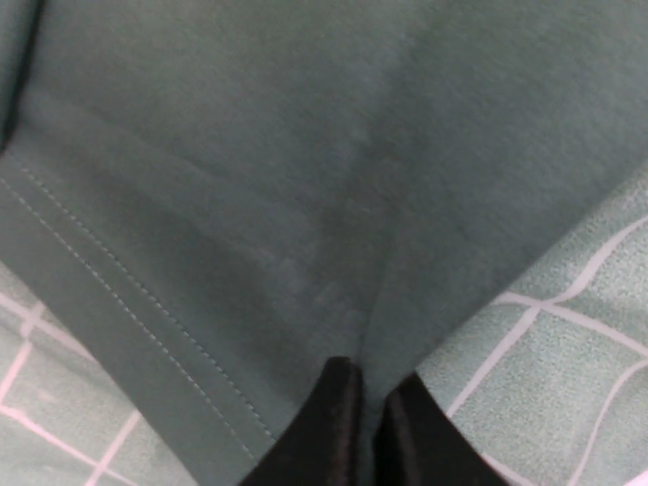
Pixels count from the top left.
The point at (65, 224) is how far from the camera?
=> 16 centimeters
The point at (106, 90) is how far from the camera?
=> 14 centimeters
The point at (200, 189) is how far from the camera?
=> 15 centimeters
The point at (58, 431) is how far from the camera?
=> 20 centimeters
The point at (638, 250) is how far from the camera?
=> 14 centimeters
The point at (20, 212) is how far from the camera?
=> 16 centimeters
